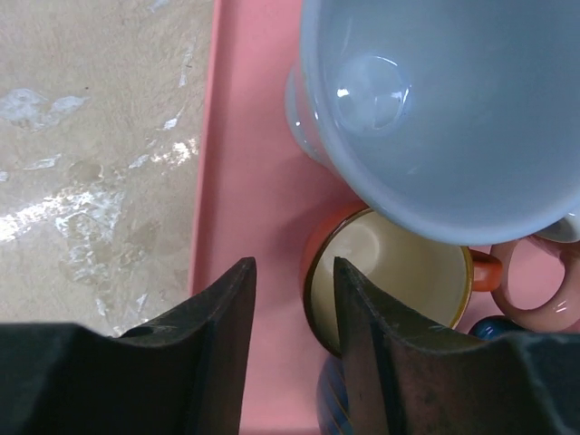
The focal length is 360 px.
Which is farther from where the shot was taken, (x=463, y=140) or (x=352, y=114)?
(x=352, y=114)

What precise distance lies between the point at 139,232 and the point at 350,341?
4.43 inches

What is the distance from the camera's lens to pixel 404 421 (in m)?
0.061

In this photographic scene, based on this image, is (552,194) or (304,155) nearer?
(552,194)

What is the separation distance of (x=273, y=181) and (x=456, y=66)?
88mm

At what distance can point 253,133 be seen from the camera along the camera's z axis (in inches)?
6.37

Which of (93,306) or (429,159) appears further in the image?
(93,306)

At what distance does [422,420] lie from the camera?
0.053 metres

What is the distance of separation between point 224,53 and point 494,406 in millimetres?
158

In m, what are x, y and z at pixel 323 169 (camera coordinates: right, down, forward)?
(0.012, -0.026, 0.171)

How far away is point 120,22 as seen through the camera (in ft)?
0.481

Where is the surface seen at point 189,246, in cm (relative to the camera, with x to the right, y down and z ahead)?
(-5.1, 1.1, 16.9)

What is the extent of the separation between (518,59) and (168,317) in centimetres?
12.8

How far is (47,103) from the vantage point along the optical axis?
14.8 cm

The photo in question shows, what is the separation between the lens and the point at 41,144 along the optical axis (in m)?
0.150

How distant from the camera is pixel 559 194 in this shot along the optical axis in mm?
89

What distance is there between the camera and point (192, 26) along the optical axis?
5.97 inches
